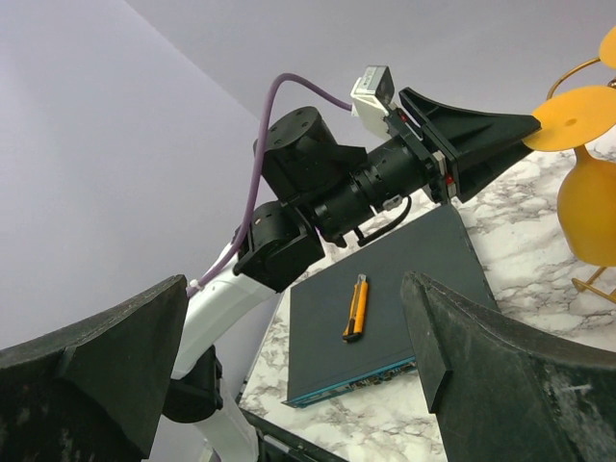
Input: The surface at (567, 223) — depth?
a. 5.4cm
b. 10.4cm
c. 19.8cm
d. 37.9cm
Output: d.
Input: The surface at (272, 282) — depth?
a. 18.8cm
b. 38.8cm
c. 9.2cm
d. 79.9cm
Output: b.
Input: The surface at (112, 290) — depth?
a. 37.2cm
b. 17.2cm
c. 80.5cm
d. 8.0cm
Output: c.
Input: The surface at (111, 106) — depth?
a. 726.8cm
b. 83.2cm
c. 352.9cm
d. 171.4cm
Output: b.
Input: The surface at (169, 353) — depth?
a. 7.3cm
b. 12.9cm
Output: b.
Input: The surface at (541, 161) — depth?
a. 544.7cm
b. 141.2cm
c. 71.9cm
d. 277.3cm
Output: c.
